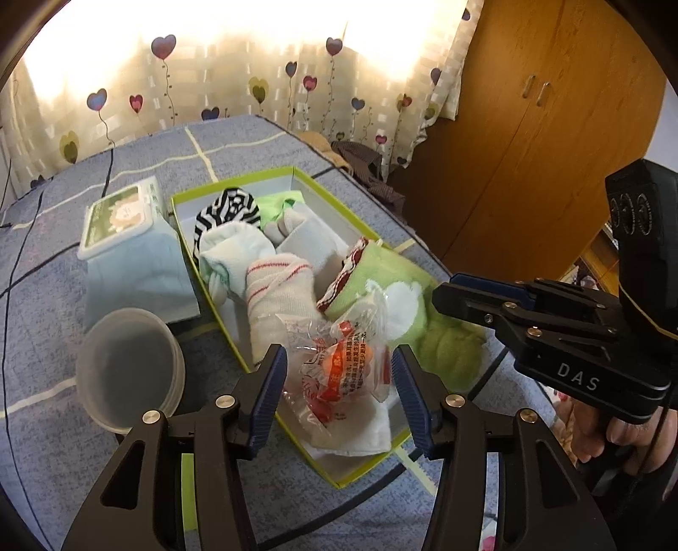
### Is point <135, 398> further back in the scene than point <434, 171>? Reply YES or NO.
NO.

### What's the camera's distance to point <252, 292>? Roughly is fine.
Point <252, 292> sits about 15 cm away.

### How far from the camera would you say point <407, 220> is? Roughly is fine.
Point <407, 220> sits about 108 cm away.

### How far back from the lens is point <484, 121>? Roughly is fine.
The depth is 65 cm.

